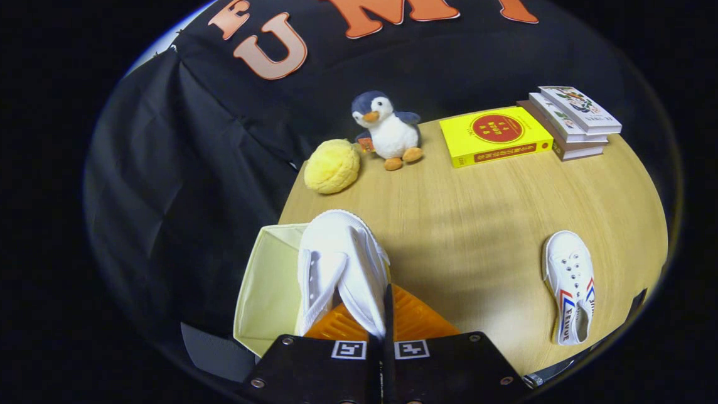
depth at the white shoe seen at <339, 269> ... 122 mm
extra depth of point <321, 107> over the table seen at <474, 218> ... 395 mm
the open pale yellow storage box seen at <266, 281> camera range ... 338 mm
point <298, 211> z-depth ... 641 mm
